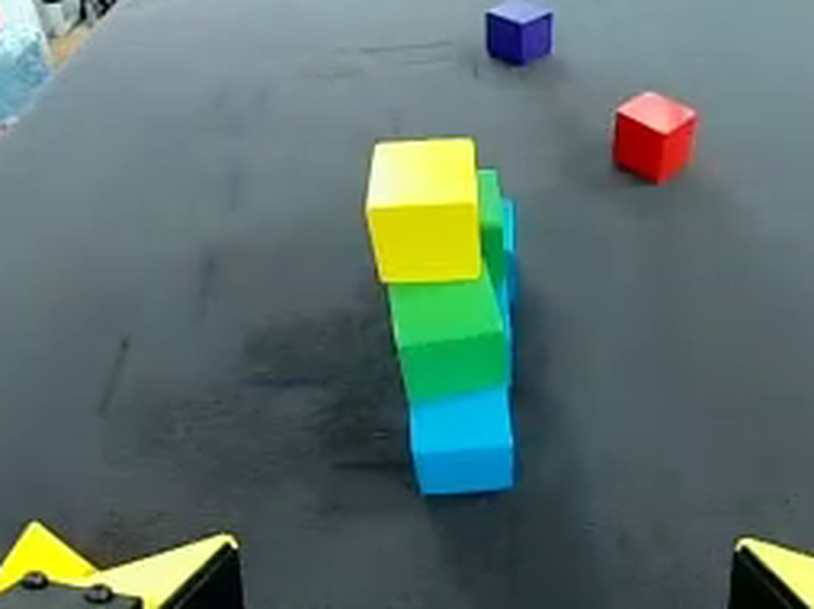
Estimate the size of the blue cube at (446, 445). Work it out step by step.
True size ≈ 3.0 cm
Edges: (411, 449), (510, 439)
Apparent size = √((510 - 411)² + (449 - 439)²) = 100 px
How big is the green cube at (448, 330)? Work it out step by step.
True size ≈ 3.4 cm
Edges: (442, 282), (458, 393)
Apparent size = √((458 - 442)² + (393 - 282)²) = 112 px
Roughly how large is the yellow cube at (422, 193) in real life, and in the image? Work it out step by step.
True size ≈ 4.1 cm
Edges: (420, 143), (426, 280)
Apparent size = √((426 - 420)² + (280 - 143)²) = 137 px
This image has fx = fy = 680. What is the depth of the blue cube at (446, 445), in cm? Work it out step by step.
Depth = focal length · true size / apparent size = 680 · 3.0 / 100 = 20.4 cm
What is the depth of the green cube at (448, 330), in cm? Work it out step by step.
Depth = focal length · true size / apparent size = 680 · 3.4 / 112 = 20.6 cm
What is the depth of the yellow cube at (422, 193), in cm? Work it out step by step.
Depth = focal length · true size / apparent size = 680 · 4.1 / 137 = 20.4 cm
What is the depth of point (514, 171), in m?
0.335
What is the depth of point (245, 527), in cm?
21.1
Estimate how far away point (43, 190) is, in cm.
34.6
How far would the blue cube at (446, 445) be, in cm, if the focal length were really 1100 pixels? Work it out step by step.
Depth = focal length · true size / apparent size = 1100 · 3.0 / 100 = 33.0 cm
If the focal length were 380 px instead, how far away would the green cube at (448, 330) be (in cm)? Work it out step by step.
Depth = focal length · true size / apparent size = 380 · 3.4 / 112 = 11.5 cm
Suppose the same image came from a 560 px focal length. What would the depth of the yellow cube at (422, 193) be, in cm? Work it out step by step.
Depth = focal length · true size / apparent size = 560 · 4.1 / 137 = 16.8 cm
